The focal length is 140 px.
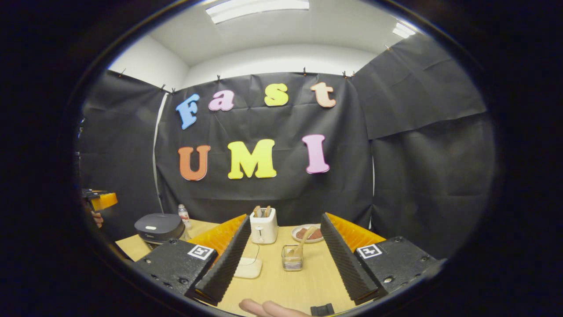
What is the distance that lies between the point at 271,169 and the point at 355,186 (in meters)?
0.64

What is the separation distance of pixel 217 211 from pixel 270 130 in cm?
81.3

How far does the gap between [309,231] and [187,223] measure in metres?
0.73

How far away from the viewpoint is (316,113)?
101.9 centimetres

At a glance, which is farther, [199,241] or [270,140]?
[270,140]

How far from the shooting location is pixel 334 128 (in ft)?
3.19

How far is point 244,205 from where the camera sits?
3.101 feet

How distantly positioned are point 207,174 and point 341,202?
102.2cm

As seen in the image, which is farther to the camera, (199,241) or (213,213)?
(213,213)

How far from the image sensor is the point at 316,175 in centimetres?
95.5

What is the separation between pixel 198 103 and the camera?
3.181 feet

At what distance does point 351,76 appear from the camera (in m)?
1.03

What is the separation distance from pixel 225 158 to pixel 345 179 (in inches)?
35.02

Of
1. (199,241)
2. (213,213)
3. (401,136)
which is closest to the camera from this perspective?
(199,241)

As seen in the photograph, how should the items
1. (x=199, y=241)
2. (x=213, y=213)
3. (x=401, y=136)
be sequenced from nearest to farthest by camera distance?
1. (x=199, y=241)
2. (x=401, y=136)
3. (x=213, y=213)

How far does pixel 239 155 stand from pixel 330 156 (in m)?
0.66

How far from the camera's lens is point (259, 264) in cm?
40.5

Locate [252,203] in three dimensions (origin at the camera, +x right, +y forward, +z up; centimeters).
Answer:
(-21.3, 94.9, -33.4)

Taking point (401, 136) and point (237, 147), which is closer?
point (401, 136)

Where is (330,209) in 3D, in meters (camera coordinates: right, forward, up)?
(0.342, 0.923, -0.393)

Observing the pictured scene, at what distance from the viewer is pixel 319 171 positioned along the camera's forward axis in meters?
0.95

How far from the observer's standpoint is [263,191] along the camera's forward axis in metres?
0.96

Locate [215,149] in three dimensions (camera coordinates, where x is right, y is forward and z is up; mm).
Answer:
(-510, 980, 102)
